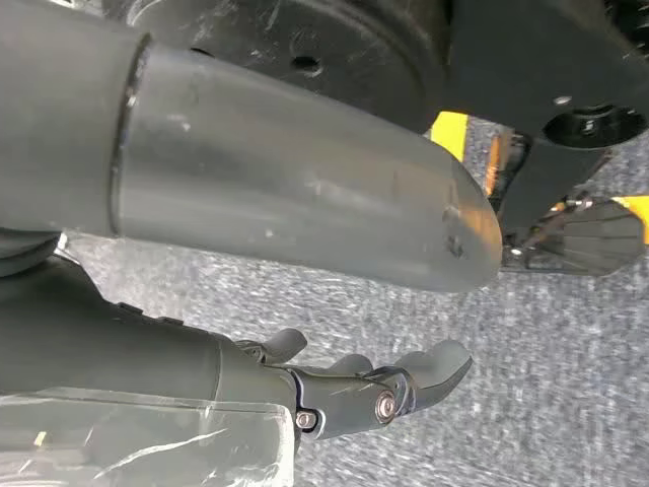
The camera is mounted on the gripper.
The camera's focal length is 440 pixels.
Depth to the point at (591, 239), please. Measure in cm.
51.9
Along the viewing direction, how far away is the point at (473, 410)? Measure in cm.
58.4
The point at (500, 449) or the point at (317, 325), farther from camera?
point at (317, 325)
